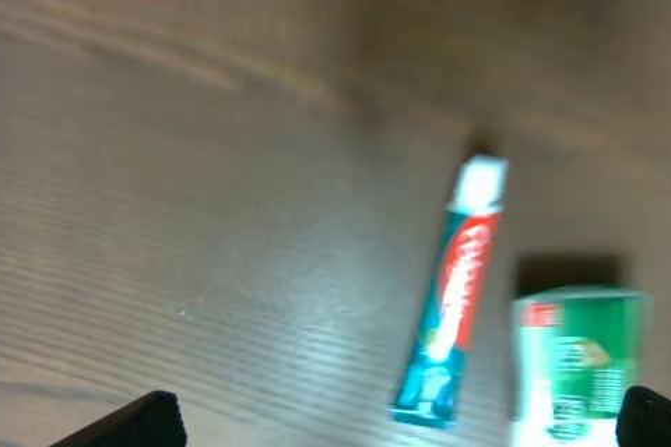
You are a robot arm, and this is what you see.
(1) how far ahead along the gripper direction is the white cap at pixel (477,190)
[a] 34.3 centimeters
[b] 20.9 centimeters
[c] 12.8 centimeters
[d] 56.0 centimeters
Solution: c
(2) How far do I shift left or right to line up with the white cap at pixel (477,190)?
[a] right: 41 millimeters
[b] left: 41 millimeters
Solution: a
